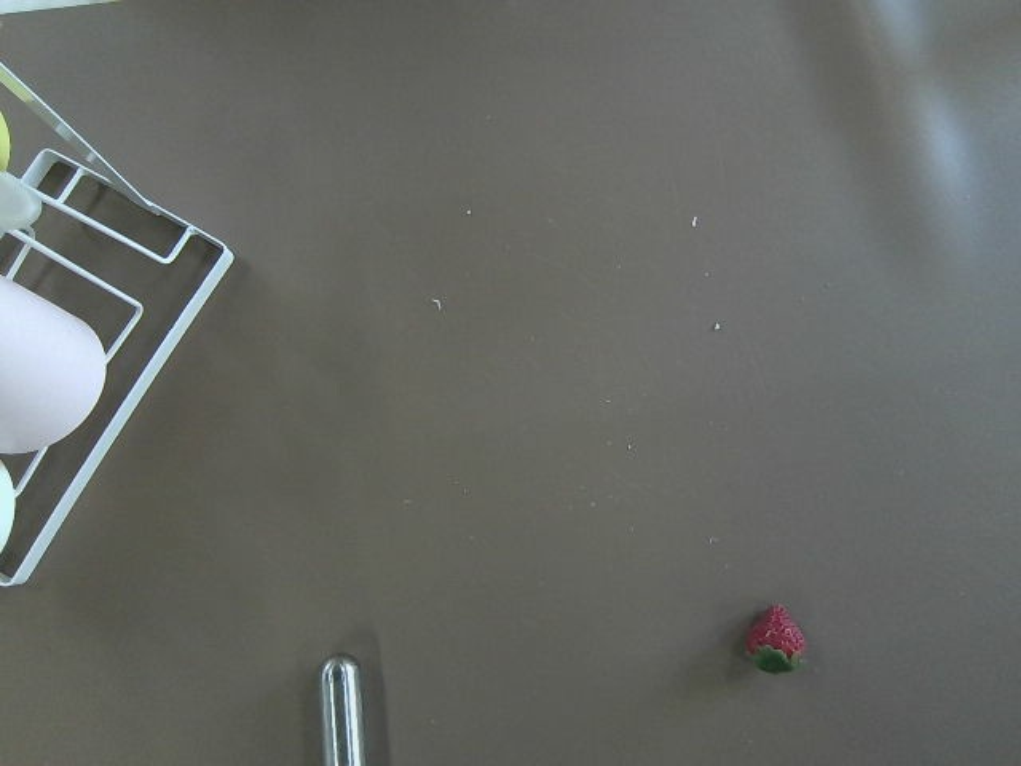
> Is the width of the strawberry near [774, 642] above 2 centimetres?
yes
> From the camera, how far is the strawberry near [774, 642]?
418 millimetres
